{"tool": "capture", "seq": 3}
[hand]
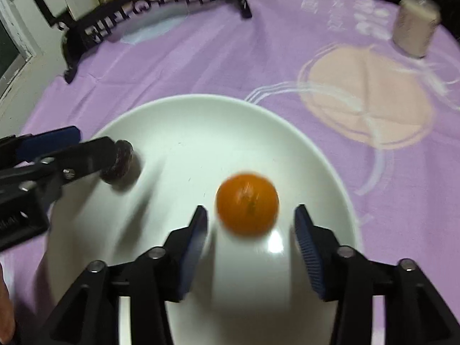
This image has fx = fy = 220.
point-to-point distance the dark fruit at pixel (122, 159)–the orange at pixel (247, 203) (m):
0.109
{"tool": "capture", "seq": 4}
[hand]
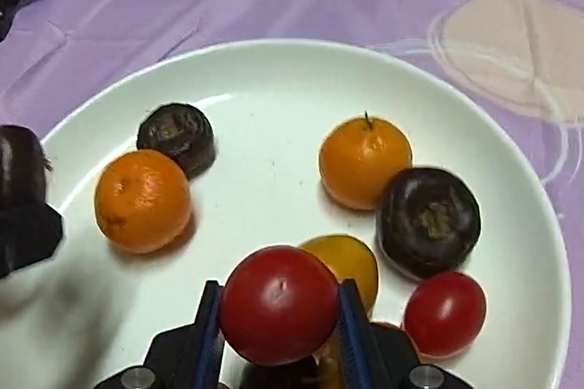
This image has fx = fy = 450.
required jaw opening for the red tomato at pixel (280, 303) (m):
0.031
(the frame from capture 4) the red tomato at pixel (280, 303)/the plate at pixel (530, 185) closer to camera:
red tomato
